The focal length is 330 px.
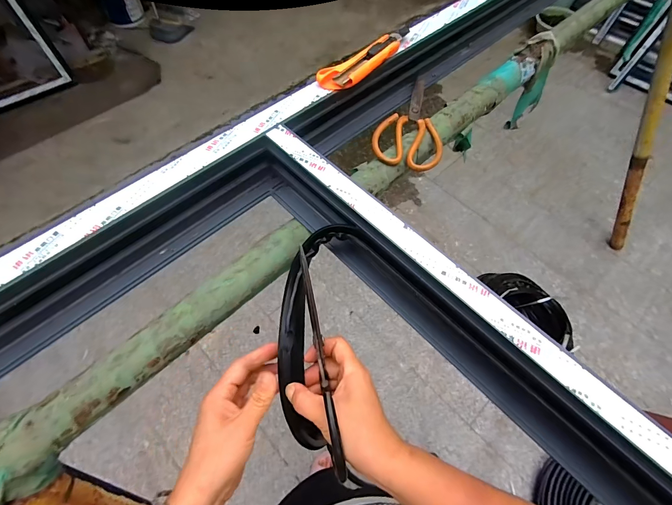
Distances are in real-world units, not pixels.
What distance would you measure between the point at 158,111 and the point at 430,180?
5.631 ft

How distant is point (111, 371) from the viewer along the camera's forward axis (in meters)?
0.338

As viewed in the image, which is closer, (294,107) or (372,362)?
(294,107)

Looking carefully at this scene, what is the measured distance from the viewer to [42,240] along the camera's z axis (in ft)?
1.046

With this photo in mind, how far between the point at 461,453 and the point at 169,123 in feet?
7.530

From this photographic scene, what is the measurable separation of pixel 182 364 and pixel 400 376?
2.978 ft

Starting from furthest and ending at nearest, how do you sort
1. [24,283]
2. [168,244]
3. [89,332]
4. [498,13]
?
[89,332] → [498,13] → [168,244] → [24,283]

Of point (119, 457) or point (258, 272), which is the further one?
point (119, 457)

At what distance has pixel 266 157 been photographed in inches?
16.96

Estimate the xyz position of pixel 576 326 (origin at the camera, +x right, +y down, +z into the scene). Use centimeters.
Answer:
(111.3, 34.0, 153.6)

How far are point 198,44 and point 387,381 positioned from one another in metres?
2.414

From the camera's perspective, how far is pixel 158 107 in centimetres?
208.1

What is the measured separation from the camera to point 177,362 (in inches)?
54.05

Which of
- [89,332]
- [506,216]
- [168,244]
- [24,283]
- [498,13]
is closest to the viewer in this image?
[24,283]

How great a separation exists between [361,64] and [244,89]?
2.212 metres

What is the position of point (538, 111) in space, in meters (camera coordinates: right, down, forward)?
(1.210, -0.842, 1.984)

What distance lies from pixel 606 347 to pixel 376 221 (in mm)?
1619

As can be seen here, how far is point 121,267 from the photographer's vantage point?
1.249 ft

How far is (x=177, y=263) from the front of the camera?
1.561 meters

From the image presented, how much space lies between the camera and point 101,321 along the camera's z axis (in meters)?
1.446

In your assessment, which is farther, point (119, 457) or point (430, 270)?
point (119, 457)

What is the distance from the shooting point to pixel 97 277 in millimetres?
367

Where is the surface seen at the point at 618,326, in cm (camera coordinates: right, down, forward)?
(128.7, 33.4, 151.1)
